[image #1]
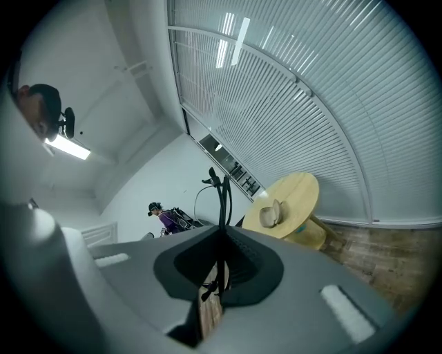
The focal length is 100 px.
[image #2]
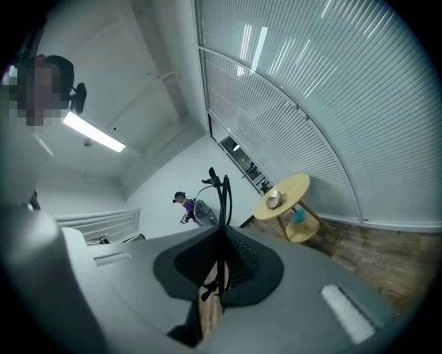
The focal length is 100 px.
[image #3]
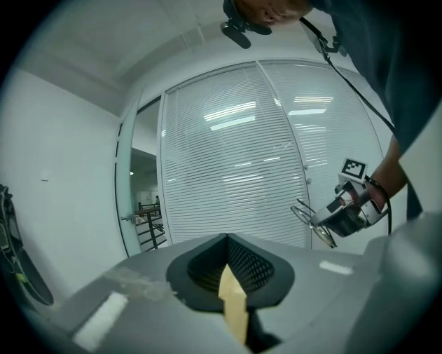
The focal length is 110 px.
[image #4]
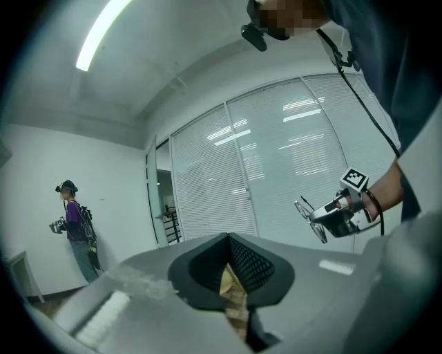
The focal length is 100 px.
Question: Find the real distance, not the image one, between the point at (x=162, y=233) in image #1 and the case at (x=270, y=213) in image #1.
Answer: 1.72 meters

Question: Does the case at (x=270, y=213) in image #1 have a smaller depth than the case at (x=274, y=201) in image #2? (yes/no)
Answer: yes

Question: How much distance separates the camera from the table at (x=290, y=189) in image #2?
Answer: 0.81 meters

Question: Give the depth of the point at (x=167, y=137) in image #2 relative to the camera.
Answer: 2.85 meters

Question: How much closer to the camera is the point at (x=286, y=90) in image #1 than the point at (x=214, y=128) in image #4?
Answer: 0.93 meters

